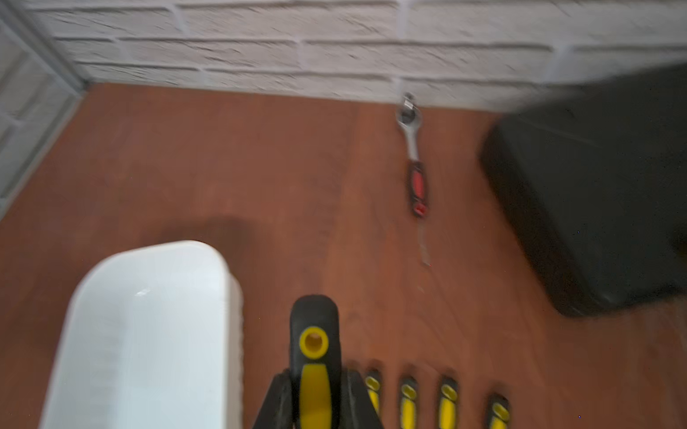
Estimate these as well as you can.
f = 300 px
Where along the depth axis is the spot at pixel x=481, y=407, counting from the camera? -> 0.273 m.
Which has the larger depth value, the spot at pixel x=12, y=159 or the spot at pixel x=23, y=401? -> The spot at pixel x=12, y=159.
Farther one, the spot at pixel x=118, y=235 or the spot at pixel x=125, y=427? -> The spot at pixel x=118, y=235.
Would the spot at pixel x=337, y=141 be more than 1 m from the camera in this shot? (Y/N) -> N.
